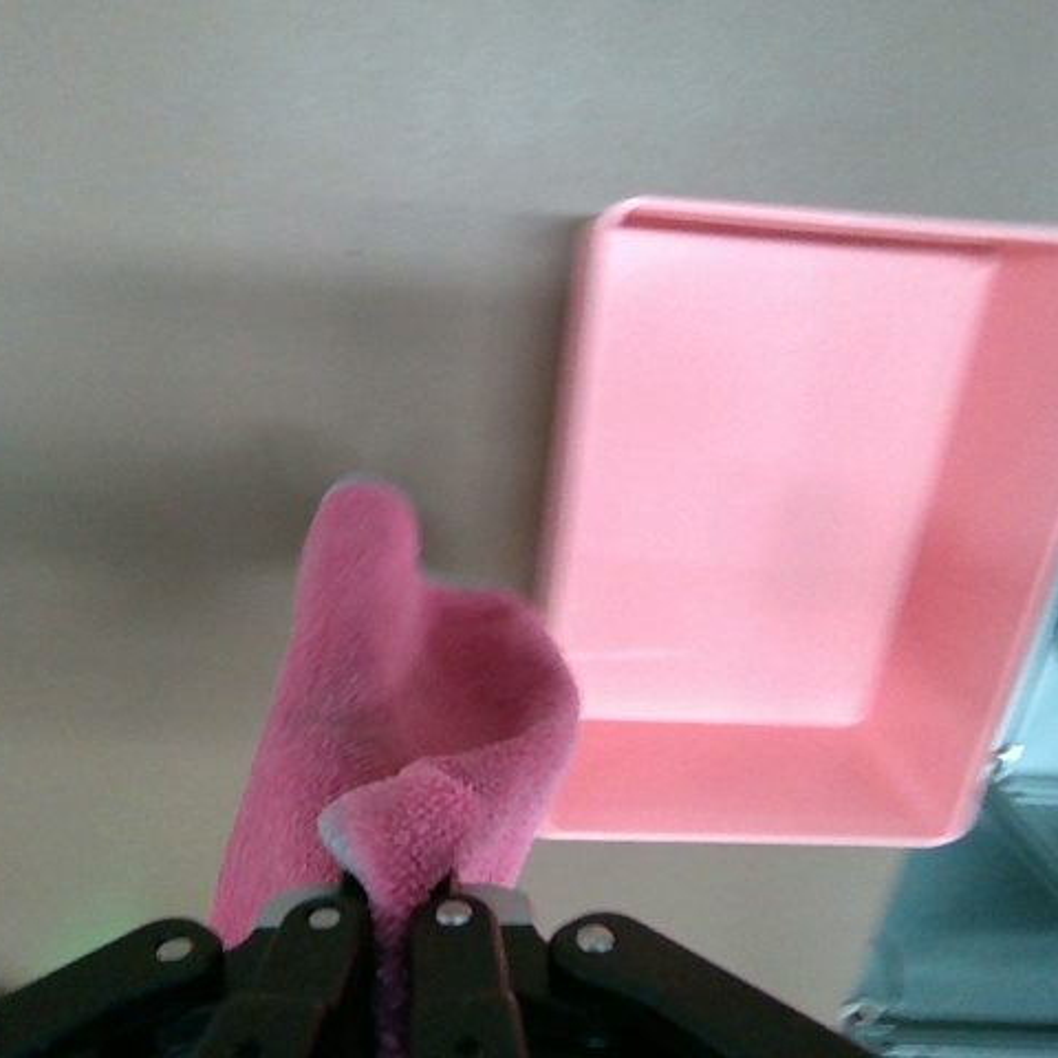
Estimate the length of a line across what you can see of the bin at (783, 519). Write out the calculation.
Actual size ~ 33.3 cm
Edge pixels: (822, 842), (868, 218)
Apparent size = sqrt((868 - 822)**2 + (842 - 218)**2) = 626 px
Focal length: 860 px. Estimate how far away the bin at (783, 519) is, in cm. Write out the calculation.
Depth = focal length * actual size / apparent size = 860 * 33.3 / 626 = 45.7 cm
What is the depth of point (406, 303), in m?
0.44
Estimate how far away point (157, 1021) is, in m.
0.10
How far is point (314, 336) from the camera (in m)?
0.45
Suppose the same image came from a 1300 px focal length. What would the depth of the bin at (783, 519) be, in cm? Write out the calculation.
Depth = focal length * actual size / apparent size = 1300 * 33.3 / 626 = 69.2 cm
